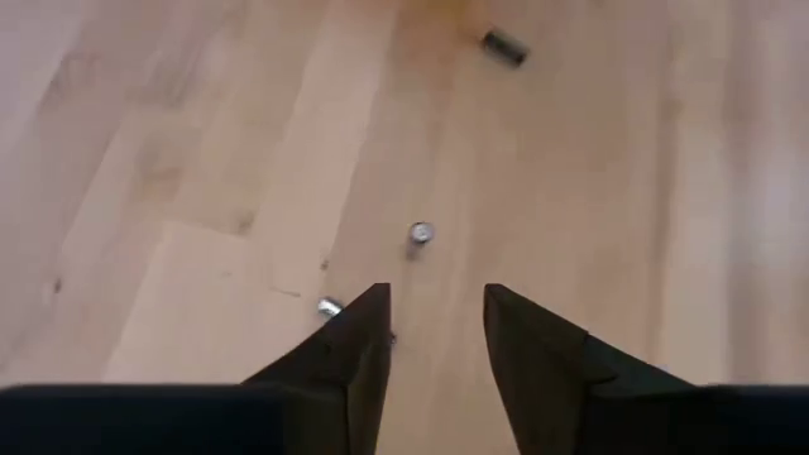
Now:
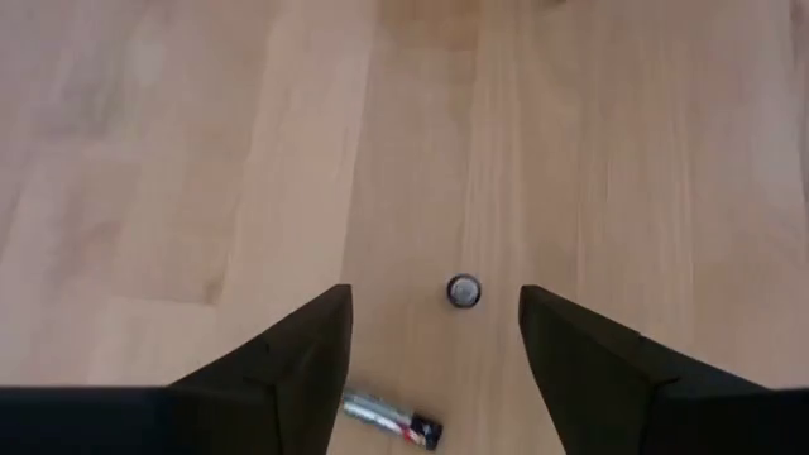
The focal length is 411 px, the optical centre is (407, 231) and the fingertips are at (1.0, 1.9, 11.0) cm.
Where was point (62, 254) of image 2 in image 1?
[137, 185]
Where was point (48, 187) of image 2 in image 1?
[133, 137]
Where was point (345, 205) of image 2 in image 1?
[347, 179]
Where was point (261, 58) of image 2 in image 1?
[302, 70]
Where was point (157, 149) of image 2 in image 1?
[217, 122]
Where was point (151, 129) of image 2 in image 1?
[214, 107]
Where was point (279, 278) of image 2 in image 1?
[295, 224]
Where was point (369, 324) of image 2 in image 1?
[351, 256]
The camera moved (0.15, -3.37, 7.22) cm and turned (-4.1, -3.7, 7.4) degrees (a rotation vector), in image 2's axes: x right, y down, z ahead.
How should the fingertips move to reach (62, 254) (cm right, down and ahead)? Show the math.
In image 1: (137, 185)
Lens distortion: small
Corrected for the turn = (137, 185) rotated by (4.1, 3.7, -7.4) degrees = (166, 190)
Disparity in x = 166 - 62 = 104 px
Pixels from centre = 166 - 407 = -241 px
Depth = (focal length × move right - pixels from centre × move ahead) / disparity = (411 × 0.15 - (-241) × 7.22) / 104 = (61.65 - (-1740.02)) / 104 = 1801.67 / 104 = 17.3 cm
Right of the camera ≈ -14.8 cm
Down from the camera ≈ 1.0 cm
From the fingertips = (right, down, depth) - fingertips = (-14.8, 1.0, 17.3) - (1.0, 1.9, 11.0) = (-15.8, -0.9, 6.3) cm
Between the fingers? no
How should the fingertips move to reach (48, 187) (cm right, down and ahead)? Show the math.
In image 1: (133, 137)
Lens distortion: small
Corrected for the turn = (133, 137) rotated by (4.1, 3.7, -7.4) degrees = (155, 144)
Disparity in x = 155 - 48 = 107 px
Pixels from centre = 155 - 407 = -252 px
Depth = (focal length × move right - pixels from centre × move ahead) / disparity = (411 × 0.15 - (-252) × 7.22) / 107 = (61.65 - (-1819.44)) / 107 = 1881.09 / 107 = 17.6 cm
Right of the camera ≈ -15.6 cm
Down from the camera ≈ -1.9 cm
From the fingertips = (right, down, depth) - fingertips = (-15.6, -1.9, 17.6) - (1.0, 1.9, 11.0) = (-16.6, -3.8, 6.6) cm
Between the fingers? no
